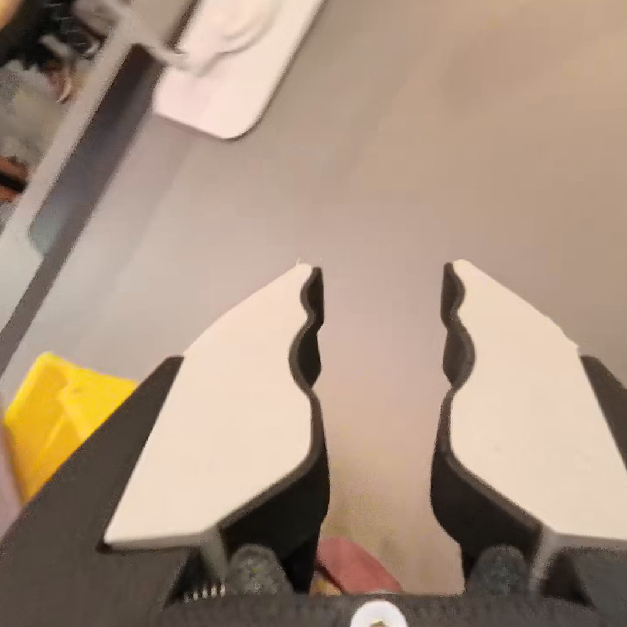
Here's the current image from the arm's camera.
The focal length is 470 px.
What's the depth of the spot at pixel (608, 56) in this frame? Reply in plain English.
It's about 219 millimetres away.
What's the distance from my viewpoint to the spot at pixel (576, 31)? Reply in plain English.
It's 233 millimetres away.
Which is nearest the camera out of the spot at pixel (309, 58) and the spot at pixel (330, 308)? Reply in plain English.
That would be the spot at pixel (330, 308).
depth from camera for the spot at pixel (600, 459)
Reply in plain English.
Around 66 millimetres.
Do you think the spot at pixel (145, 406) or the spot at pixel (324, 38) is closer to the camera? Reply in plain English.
The closer one is the spot at pixel (145, 406).
